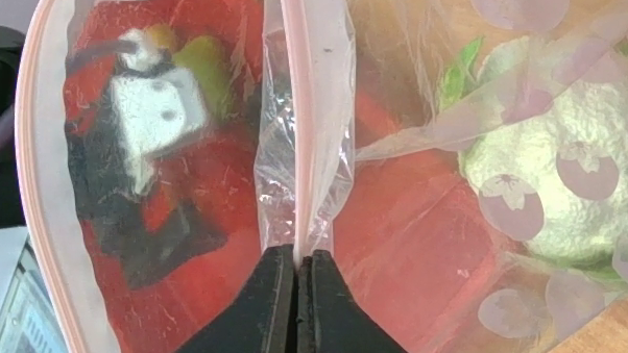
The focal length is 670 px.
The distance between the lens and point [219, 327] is 3.9 in.
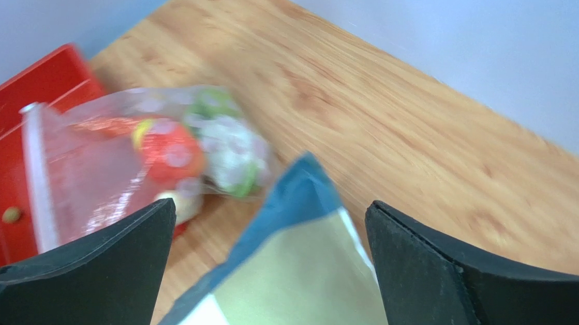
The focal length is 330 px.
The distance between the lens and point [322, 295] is 11.5 in.
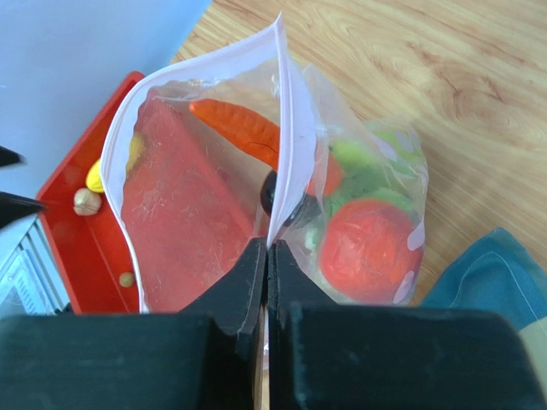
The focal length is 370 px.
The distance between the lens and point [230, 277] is 4.0 in.
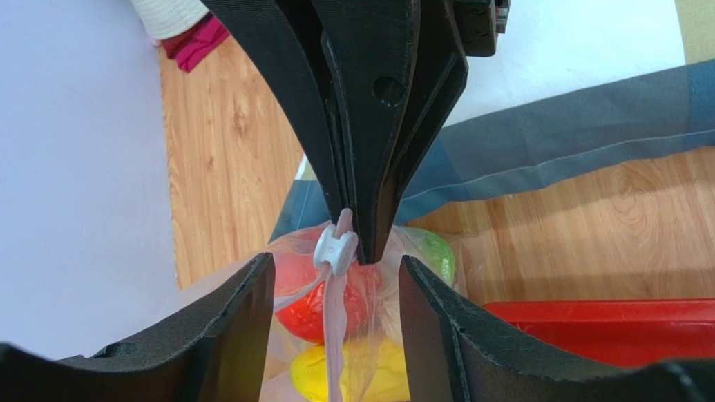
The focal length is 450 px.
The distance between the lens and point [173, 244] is 24.3 in.
